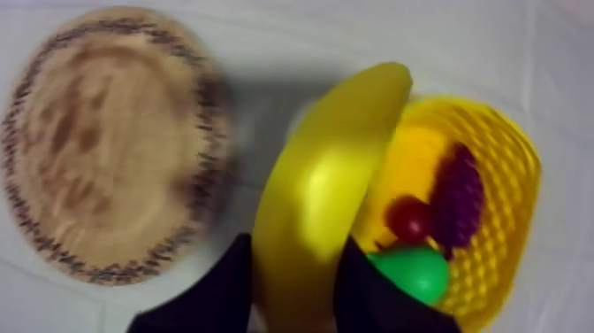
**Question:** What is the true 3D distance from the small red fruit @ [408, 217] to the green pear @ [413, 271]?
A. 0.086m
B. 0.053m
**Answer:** B

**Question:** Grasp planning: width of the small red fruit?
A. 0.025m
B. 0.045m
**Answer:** B

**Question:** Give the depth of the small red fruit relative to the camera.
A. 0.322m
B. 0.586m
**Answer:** A

